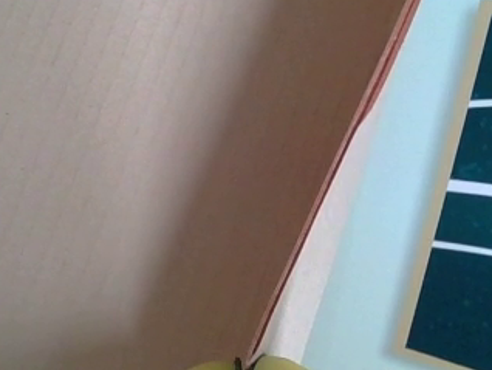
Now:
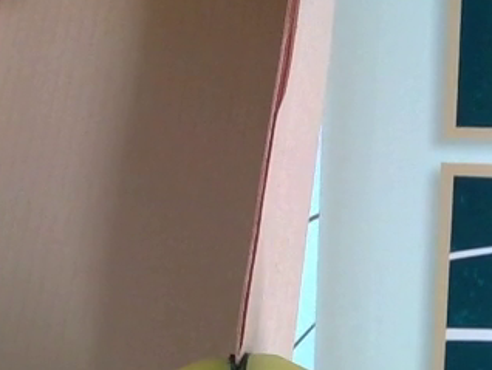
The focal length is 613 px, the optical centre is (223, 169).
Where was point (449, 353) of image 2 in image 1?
[447, 205]
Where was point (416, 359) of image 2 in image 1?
[412, 207]
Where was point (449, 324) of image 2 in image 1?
[454, 175]
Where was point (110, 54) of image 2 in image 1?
out of view
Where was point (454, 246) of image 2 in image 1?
[475, 94]
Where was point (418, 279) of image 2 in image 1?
[430, 125]
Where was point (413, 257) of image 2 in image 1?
[429, 101]
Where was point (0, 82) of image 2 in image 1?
out of view
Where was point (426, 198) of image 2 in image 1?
[455, 37]
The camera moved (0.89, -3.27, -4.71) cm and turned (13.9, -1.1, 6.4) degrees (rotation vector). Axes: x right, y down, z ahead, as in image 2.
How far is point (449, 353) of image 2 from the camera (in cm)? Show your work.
In image 1: (447, 205)
Lens distortion: small
With the camera's turn undone = (447, 205) rotated by (-13.9, 1.1, -6.4) degrees = (481, 332)
Shift in x = 481 - 449 = 32 px
Pixels from centre = 481 - 223 = 258 px
Depth = (focal length * move right - pixels from centre * move ahead) / shift = (613 * 0.89 - 258 * (-4.71)) / 32 = (545.57 - (-1215.18)) / 32 = 1760.75 / 32 = 55.0 cm
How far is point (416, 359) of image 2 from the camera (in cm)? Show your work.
In image 1: (412, 207)
Lens distortion: small
With the camera's turn undone = (412, 207) rotated by (-13.9, 1.1, -6.4) degrees = (445, 338)
Shift in x = 445 - 416 = 29 px
Pixels from centre = 445 - 223 = 222 px
Depth = (focal length * move right - pixels from centre * move ahead) / shift = (613 * 0.89 - 222 * (-4.71)) / 29 = (545.57 - (-1045.62)) / 29 = 1591.19 / 29 = 54.9 cm
